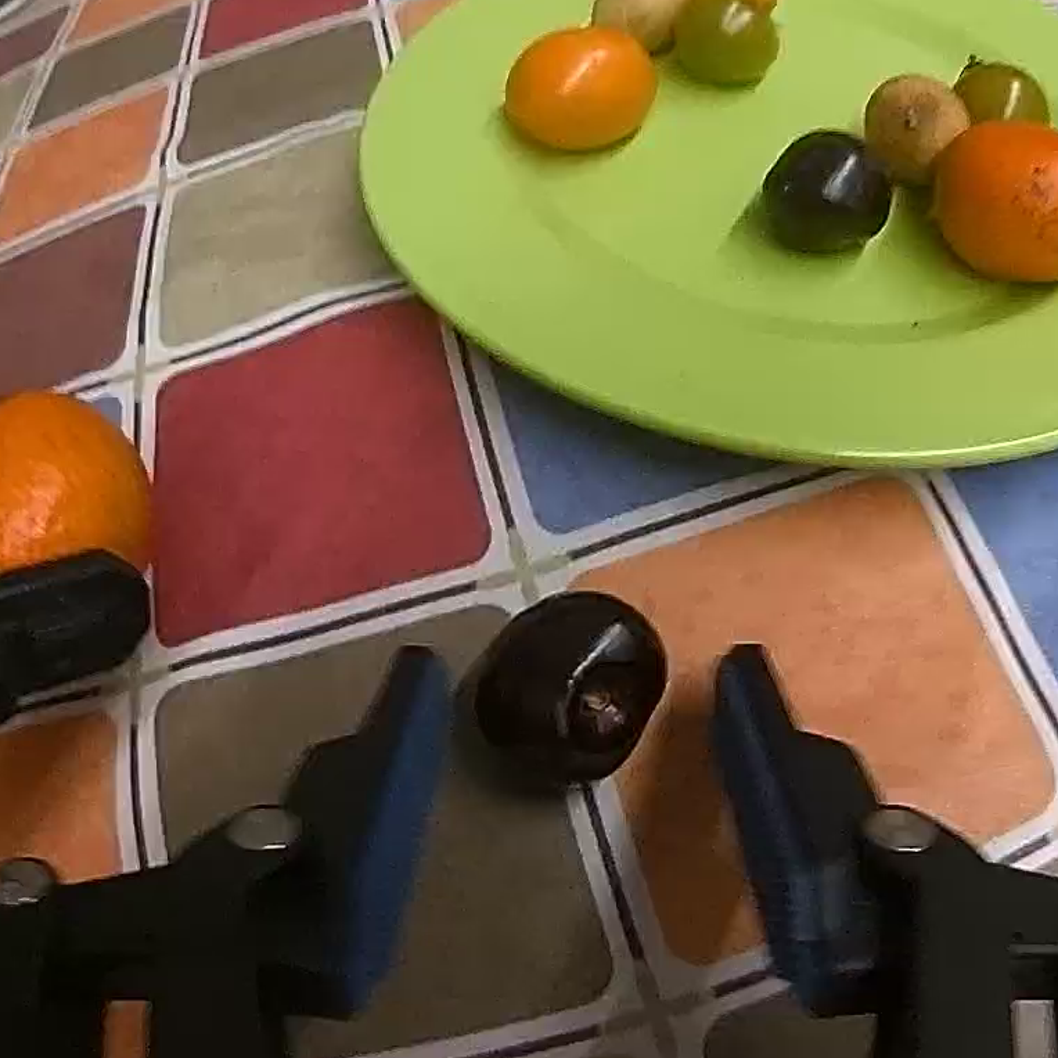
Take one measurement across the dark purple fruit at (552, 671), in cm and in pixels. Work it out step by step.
Physical size ≈ 2.5 cm
Edges: (506, 625), (631, 750)
Size in pixels = √((631 - 506)² + (750 - 625)²) = 177 px
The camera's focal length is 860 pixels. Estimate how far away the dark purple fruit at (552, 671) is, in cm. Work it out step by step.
Distance from the camera = focal length · physical size / size in pixels = 860 · 2.5 / 177 = 12.1 cm
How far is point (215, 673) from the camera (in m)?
0.14
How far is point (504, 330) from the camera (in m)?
0.15
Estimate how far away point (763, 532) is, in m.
0.15
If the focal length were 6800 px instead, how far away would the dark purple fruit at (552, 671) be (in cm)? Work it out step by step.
Distance from the camera = focal length · physical size / size in pixels = 6800 · 2.5 / 177 = 96.0 cm
